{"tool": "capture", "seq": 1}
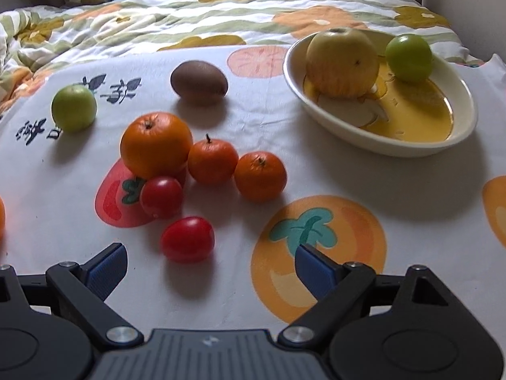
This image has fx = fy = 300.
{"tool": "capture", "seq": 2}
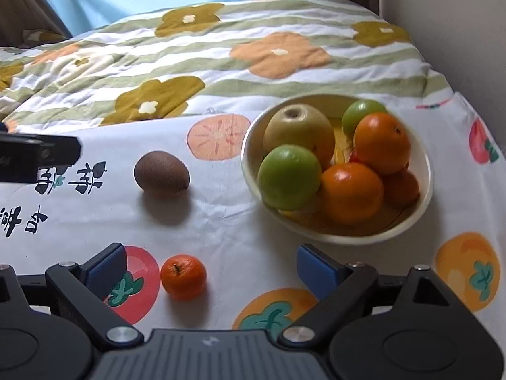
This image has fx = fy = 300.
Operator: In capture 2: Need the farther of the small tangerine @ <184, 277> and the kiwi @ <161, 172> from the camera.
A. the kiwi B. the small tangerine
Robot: A
